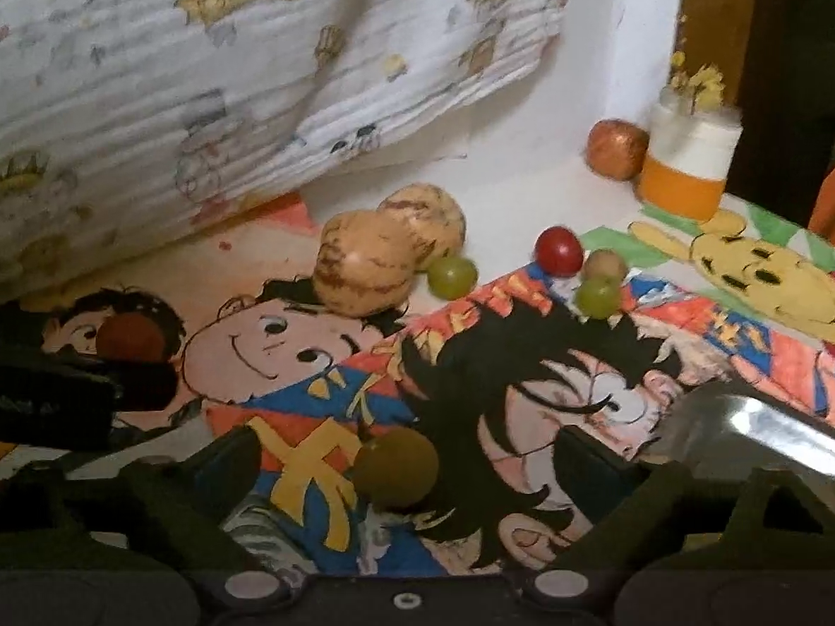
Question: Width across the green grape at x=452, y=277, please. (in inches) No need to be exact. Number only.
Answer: 1

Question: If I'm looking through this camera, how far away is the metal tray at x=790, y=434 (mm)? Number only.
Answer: 201

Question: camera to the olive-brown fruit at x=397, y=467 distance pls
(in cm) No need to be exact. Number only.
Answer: 17

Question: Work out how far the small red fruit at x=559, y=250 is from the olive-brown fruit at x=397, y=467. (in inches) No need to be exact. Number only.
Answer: 8

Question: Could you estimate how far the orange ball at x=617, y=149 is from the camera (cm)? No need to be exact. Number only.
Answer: 48

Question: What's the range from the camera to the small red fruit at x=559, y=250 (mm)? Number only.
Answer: 317

